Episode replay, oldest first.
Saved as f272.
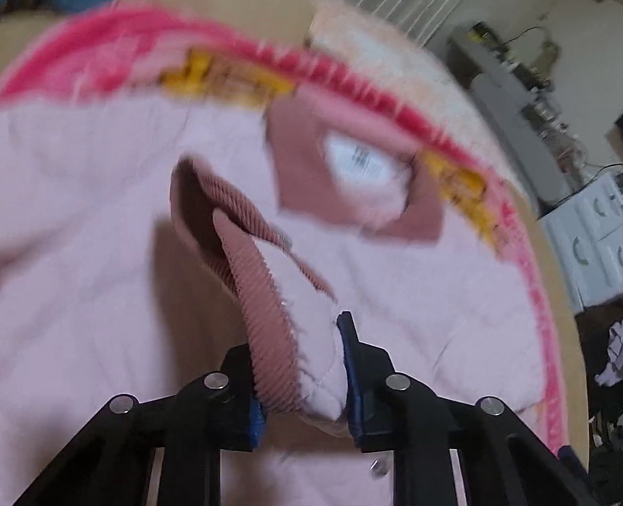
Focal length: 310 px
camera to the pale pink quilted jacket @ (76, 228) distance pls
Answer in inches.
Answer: About 6.1 in
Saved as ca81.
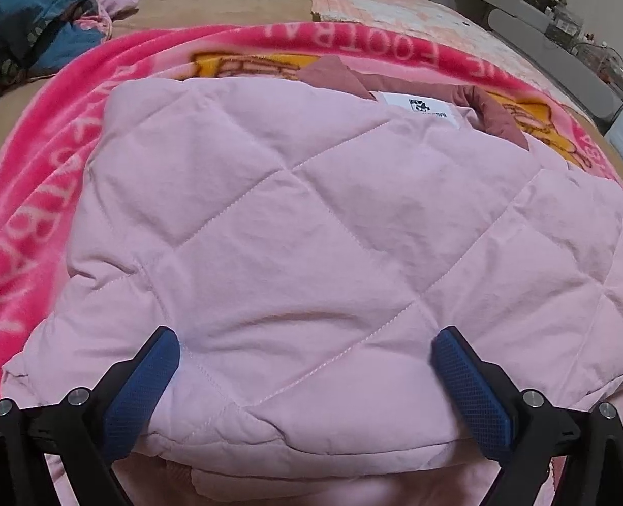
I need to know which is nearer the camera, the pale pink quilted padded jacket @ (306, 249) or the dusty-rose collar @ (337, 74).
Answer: The pale pink quilted padded jacket
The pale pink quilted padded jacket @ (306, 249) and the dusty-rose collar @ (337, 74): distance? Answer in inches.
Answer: About 7.6 in
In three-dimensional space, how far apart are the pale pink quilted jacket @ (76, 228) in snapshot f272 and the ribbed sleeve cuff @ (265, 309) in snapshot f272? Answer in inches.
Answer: About 6.0 in
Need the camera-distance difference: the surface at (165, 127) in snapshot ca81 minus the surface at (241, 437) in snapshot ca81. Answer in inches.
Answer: About 1.9 in
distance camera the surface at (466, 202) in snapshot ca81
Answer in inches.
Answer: About 5.2 in
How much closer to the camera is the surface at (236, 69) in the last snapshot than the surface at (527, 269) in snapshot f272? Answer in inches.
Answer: 8.1 in
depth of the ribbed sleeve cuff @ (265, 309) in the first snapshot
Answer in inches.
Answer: About 3.5 in
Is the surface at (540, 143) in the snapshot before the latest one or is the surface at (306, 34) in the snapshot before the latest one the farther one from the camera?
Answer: The surface at (540, 143) in the snapshot before the latest one
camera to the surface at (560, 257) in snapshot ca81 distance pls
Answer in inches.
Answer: About 4.7 in
